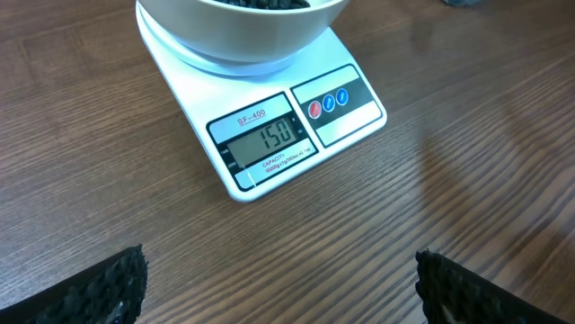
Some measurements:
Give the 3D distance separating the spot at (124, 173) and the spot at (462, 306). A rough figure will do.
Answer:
I'd say 21 cm.
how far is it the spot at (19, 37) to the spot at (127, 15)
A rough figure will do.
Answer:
About 8 cm apart.
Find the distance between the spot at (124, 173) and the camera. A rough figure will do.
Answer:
Roughly 20 cm from the viewpoint.
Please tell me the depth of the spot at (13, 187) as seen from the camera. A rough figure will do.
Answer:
Around 18 cm.
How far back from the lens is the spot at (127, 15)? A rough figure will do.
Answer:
Around 25 cm.
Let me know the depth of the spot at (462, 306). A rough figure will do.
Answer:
It's roughly 8 cm from the lens.
